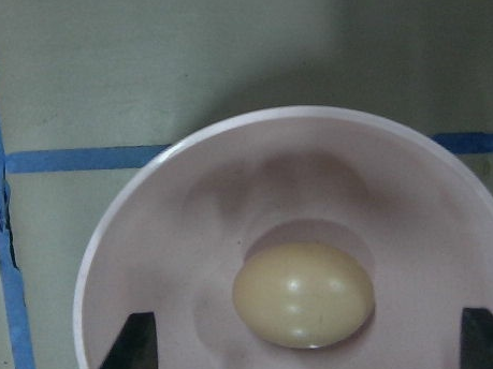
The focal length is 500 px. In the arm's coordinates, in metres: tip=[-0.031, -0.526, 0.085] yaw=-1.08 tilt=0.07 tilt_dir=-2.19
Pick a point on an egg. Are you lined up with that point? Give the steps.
Egg: pixel (302, 294)
Where the gripper would land: (295, 277)
Gap right in the image: about 0.001 m
Gap up in the image: about -0.006 m
Image right, in the arm's axes = (cos(yaw), sin(yaw)) = (cos(-1.08), sin(-1.08)) = (0.471, -0.882)
Image up, in the arm's axes = (-sin(yaw), cos(yaw)) = (0.882, 0.471)
Move = gap right * image right + gap up * image up = 0.001 * (0.471, -0.882) + (-0.006) * (0.882, 0.471) = (-0.005, -0.004) m
New position = tip + move = (-0.031, -0.526) + (-0.005, -0.004) = (-0.036, -0.530) m
Length of the move = sqrt((-0.005)^2 + (-0.004)^2) = 0.006 m
Lined up (within 0.02 m)? 0.006 < 0.02, so yes
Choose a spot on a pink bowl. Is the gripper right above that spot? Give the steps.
Pink bowl: pixel (350, 180)
Where the gripper would land: (295, 277)
Gap right in the image: about 0.025 m
Gap up in the image: about 0.032 m
Image right, in the arm's axes = (cos(yaw), sin(yaw)) = (cos(-1.08), sin(-1.08)) = (0.471, -0.882)
Image up, in the arm's axes = (-sin(yaw), cos(yaw)) = (0.882, 0.471)
Move = gap right * image right + gap up * image up = 0.025 * (0.471, -0.882) + 0.032 * (0.882, 0.471) = (0.040, -0.007) m
New position = tip + move = (-0.031, -0.526) + (0.040, -0.007) = (0.009, -0.533) m
Length of the move = sqrt(0.040^2 + (-0.007)^2) = 0.041 m
Lined up (within 0.02 m)? 0.041 >= 0.02, so no
